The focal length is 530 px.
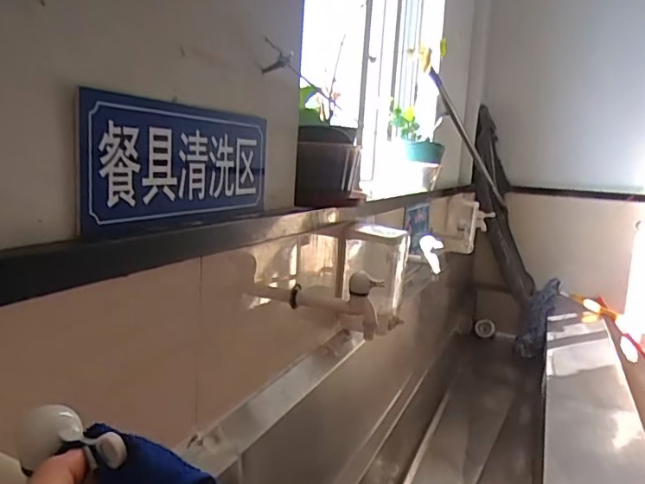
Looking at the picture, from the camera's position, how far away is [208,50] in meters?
0.55

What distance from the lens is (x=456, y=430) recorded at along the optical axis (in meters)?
1.52

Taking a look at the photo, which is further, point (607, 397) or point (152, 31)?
point (607, 397)

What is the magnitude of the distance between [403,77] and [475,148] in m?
0.76

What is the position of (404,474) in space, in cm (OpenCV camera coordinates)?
(19.2, 54.6, 125.8)

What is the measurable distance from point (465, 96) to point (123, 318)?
1.77 meters

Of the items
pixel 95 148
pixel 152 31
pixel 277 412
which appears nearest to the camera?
pixel 95 148

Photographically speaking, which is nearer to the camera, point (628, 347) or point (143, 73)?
point (143, 73)

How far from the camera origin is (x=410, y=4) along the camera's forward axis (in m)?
1.46

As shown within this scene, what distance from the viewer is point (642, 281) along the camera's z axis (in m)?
2.11

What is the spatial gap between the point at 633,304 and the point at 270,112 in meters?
1.92

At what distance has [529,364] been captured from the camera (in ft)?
6.65

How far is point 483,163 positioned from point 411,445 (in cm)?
127.7

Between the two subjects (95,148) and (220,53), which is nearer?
(95,148)

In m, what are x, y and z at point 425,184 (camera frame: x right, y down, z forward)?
(0.294, -0.163, 1.520)

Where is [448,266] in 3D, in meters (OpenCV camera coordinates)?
(0.432, 0.085, 1.839)

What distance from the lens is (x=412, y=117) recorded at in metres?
1.44

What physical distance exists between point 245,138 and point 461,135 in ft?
5.22

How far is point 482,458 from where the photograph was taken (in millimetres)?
1424

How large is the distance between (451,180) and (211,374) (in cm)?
168.8

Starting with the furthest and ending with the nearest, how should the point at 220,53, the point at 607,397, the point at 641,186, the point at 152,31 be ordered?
1. the point at 641,186
2. the point at 607,397
3. the point at 220,53
4. the point at 152,31

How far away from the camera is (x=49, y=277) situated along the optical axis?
15.16 inches

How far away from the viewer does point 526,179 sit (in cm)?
247.0
